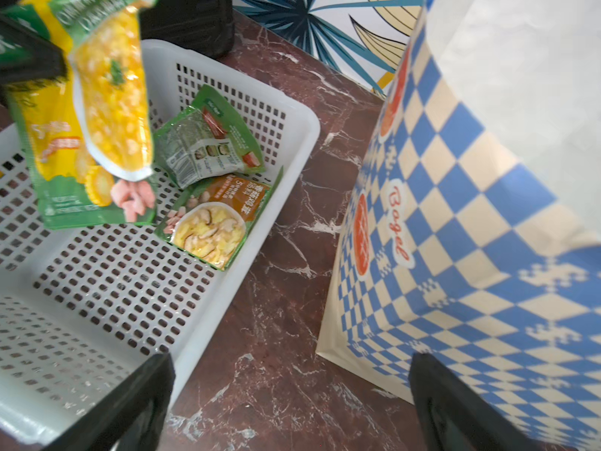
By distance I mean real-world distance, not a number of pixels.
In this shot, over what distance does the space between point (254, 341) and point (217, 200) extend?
16.6 cm

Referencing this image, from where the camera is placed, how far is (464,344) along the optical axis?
0.12m

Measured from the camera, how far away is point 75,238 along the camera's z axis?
29.3 cm

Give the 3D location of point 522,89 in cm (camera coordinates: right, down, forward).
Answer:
(21.9, -12.5, 25.9)

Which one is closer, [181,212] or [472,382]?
[472,382]

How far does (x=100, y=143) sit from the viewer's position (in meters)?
0.15

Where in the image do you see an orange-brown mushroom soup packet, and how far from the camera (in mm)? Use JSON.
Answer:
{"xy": [216, 222], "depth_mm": 310}

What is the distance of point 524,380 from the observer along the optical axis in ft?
0.41

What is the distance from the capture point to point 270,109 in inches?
12.91

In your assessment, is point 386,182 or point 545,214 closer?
point 545,214

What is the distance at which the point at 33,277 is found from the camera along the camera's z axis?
269mm

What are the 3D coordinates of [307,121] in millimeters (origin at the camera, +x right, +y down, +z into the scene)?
(7, -117, 305)

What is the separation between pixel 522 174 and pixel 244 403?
292 millimetres

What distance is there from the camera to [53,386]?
17.6 cm

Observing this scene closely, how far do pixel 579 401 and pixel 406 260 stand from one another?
10.0cm

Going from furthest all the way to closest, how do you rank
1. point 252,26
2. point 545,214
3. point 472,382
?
point 252,26
point 472,382
point 545,214

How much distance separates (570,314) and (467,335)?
0.126 ft

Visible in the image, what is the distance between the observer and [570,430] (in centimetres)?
14.5
